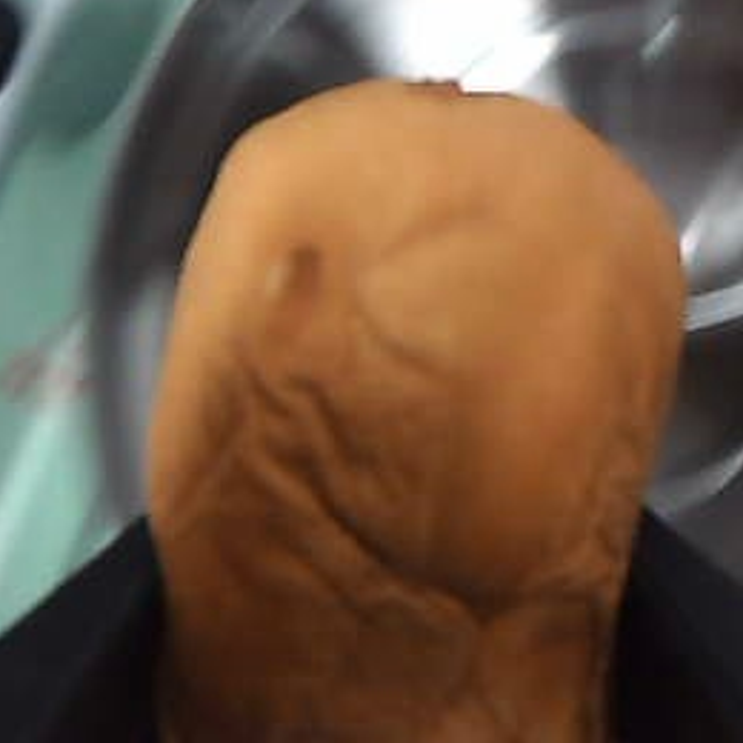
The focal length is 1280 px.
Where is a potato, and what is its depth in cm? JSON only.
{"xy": [412, 472], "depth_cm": 9.6}
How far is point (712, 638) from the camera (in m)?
0.093
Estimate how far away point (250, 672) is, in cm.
10.0
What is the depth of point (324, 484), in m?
0.097
